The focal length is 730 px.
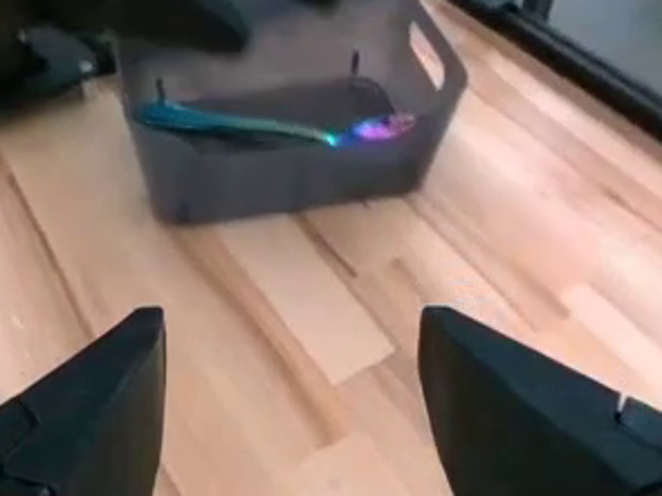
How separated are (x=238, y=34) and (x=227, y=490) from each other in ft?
0.78

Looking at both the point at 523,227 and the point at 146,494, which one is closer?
the point at 146,494

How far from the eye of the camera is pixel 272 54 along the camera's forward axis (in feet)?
1.77

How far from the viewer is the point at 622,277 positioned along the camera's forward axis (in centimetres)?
44.1

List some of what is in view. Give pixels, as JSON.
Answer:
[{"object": "iridescent spoon", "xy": [274, 131]}]

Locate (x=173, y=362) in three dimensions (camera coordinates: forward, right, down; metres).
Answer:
(0.379, -0.083, 0.060)

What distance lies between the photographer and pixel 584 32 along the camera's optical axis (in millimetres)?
2118

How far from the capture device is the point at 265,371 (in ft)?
1.25

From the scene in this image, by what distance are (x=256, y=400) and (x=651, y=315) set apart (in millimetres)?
221

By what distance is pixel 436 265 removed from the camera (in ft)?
1.43

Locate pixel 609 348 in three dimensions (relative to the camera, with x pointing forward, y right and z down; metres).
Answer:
(0.408, 0.143, 0.052)

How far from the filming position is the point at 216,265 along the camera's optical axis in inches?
16.62

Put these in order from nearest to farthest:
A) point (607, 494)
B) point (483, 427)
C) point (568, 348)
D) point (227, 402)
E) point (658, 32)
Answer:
1. point (607, 494)
2. point (483, 427)
3. point (227, 402)
4. point (568, 348)
5. point (658, 32)

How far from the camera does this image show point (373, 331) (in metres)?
0.40

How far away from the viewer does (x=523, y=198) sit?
0.48 m

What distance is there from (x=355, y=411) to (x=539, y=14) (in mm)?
423

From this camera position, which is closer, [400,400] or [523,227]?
[400,400]

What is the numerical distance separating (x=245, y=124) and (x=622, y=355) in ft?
0.85
